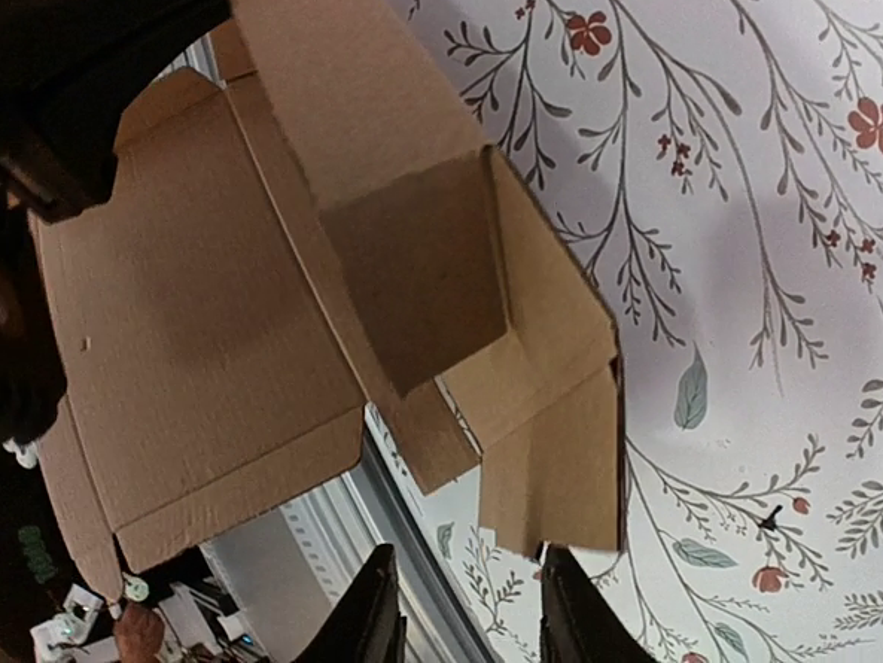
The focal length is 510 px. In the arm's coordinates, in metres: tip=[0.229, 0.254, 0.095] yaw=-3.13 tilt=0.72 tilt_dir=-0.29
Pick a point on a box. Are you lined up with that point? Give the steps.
Box: pixel (317, 178)
Spot straight below the gripper: (636, 412)
Gap right in the image ≈ -0.014 m
Gap up in the image ≈ 0.075 m
Image right, in the arm's axes = (cos(yaw), sin(yaw)) = (cos(-3.13), sin(-3.13)) = (-1.000, -0.012)
Image up, in the arm's axes = (-sin(yaw), cos(yaw)) = (0.012, -1.000)
Move = gap right * image right + gap up * image up = -0.014 * (-1.000, -0.012) + 0.075 * (0.012, -1.000) = (0.015, -0.075) m
Goal = tip + move = (0.229, 0.254) + (0.015, -0.075) = (0.244, 0.179) m
Distance to move = sqrt(0.015^2 + (-0.075)^2) = 0.076 m
Lined up (within 0.02 m)? 0.076 >= 0.02, so no
